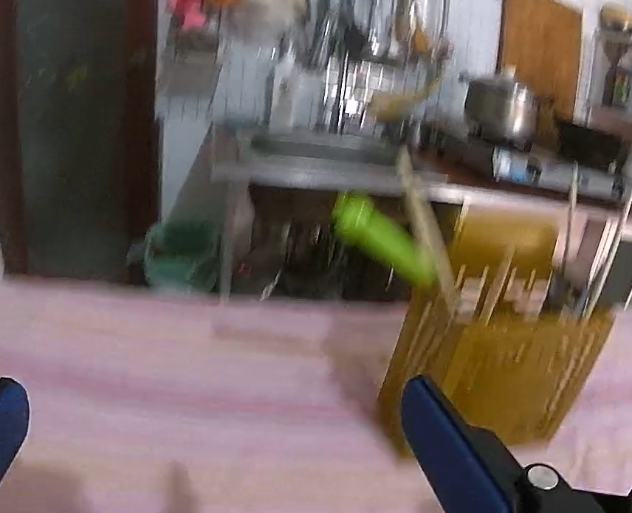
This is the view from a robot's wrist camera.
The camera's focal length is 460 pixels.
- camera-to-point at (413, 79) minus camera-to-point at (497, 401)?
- about 1.17m
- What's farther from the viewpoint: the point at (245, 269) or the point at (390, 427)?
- the point at (245, 269)
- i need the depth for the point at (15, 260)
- about 1.50m
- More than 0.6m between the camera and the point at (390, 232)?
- no
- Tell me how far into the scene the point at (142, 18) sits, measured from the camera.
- about 1.24m
